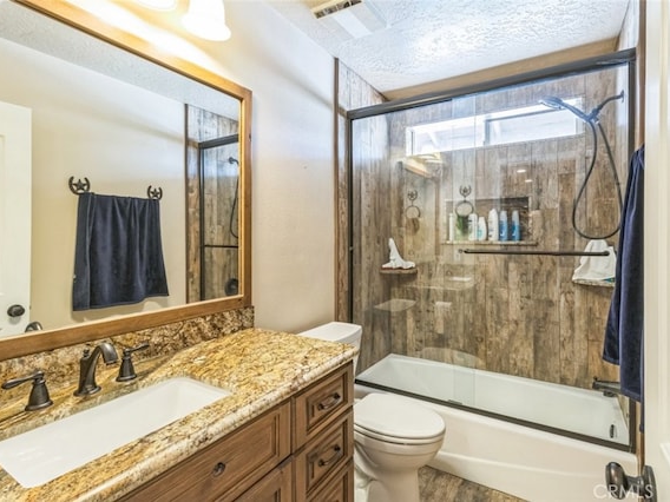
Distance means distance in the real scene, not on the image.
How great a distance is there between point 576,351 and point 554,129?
160 cm

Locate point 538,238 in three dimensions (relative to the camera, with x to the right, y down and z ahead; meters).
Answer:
(1.51, -0.09, 2.60)

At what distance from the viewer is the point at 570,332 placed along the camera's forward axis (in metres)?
2.51

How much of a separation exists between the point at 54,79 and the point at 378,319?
7.83ft

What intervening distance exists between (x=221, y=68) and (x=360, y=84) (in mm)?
1378

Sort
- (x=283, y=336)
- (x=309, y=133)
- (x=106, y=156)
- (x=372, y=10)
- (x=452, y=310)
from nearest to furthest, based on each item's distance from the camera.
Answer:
(x=106, y=156) → (x=283, y=336) → (x=372, y=10) → (x=309, y=133) → (x=452, y=310)

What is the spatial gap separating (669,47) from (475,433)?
6.38 ft

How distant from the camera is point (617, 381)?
2224mm

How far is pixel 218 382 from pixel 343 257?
60.2 inches

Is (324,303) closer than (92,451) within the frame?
No

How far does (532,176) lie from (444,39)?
3.91ft

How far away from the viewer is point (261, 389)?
941mm

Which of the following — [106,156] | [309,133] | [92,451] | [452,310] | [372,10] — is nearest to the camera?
[92,451]

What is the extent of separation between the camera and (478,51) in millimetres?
2294

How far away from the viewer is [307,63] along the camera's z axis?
2.08 metres

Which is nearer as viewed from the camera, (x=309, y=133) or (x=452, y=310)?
(x=309, y=133)

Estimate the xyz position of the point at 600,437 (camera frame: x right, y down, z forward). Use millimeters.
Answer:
(1359, 955, 1785)

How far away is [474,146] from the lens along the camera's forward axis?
2.68 metres

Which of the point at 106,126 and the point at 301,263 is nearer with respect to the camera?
the point at 106,126

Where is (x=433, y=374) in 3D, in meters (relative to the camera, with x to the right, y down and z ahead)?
(0.74, 0.92, 2.62)

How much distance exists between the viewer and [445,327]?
283 cm

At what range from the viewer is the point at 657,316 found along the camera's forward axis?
61cm

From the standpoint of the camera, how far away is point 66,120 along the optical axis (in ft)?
3.51
